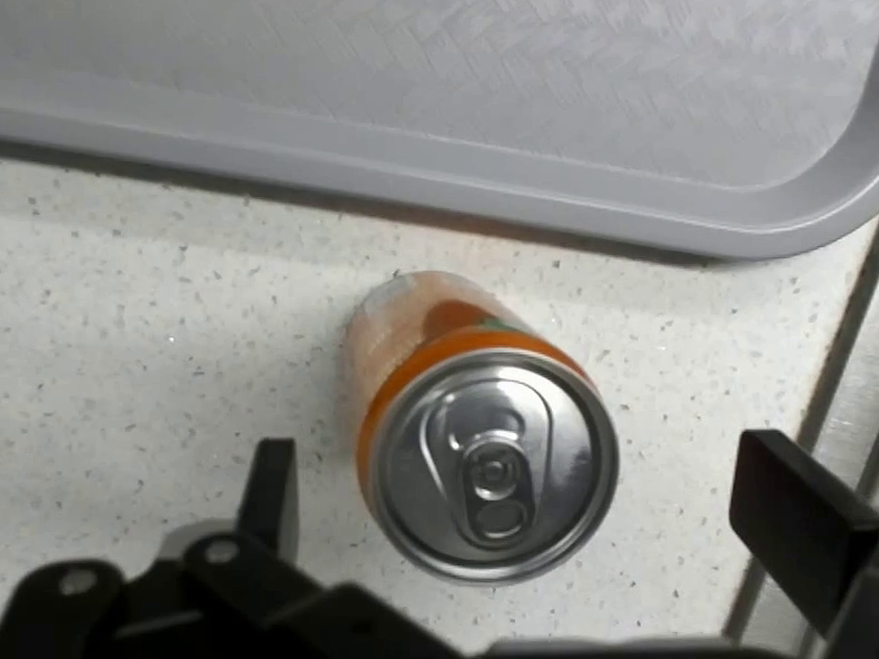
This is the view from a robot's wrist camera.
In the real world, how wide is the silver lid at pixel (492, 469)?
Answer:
2 inches.
